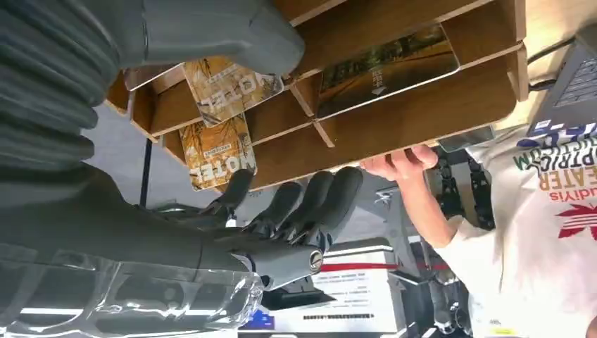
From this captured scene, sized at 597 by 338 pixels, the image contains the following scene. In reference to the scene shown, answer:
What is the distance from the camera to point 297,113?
17.8 cm

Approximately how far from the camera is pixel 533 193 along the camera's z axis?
67.7 cm

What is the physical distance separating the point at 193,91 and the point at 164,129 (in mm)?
40

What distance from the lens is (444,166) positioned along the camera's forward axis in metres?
2.23

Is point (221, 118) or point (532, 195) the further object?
point (532, 195)

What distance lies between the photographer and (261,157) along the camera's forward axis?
223 millimetres

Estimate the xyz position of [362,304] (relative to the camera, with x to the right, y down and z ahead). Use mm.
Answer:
(1189, 2497, 5701)

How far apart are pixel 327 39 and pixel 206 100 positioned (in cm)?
7.3

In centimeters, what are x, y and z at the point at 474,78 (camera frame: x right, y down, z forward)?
(9.4, -5.0, 16.3)

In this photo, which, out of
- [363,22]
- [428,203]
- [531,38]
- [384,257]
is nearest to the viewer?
[363,22]

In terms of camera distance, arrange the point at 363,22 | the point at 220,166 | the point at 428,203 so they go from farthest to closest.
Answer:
the point at 428,203 > the point at 220,166 > the point at 363,22

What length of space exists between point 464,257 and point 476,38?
26.27 inches

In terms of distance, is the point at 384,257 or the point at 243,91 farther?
the point at 384,257

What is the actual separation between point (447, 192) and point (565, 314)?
1515 millimetres

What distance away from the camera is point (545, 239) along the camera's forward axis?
0.64 meters

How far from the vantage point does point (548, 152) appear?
0.68 m

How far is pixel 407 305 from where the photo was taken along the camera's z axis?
5.58 meters

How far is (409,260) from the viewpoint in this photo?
312.0 centimetres

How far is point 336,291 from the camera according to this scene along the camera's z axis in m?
5.94

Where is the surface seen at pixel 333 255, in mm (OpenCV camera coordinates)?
(672, 1645, 5945)

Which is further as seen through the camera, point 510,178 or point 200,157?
point 510,178

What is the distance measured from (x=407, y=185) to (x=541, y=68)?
261 millimetres

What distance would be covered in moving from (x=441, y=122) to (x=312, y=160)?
8.0cm
